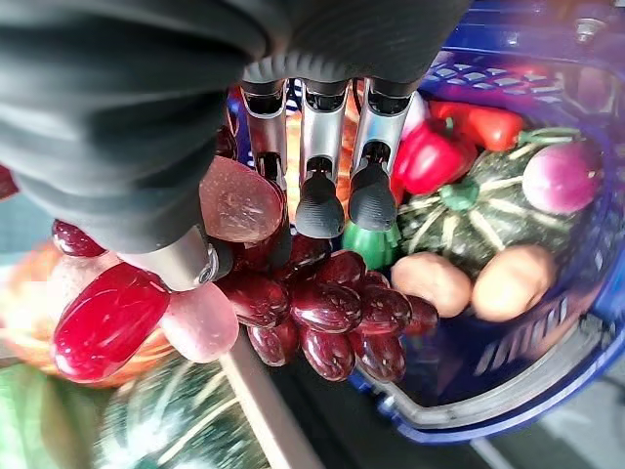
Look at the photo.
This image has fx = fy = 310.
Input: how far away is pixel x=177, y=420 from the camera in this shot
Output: ~292 mm
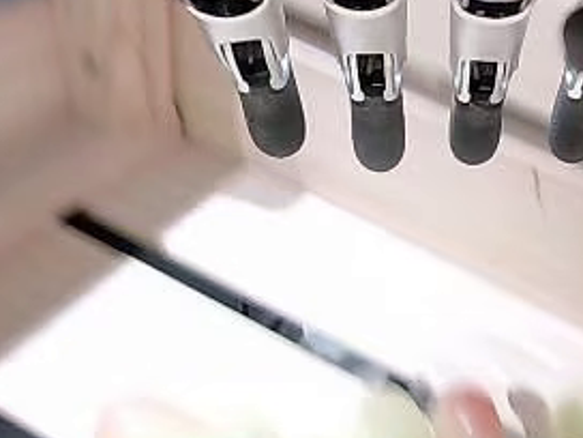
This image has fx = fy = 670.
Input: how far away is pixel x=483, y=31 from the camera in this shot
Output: ~146 mm
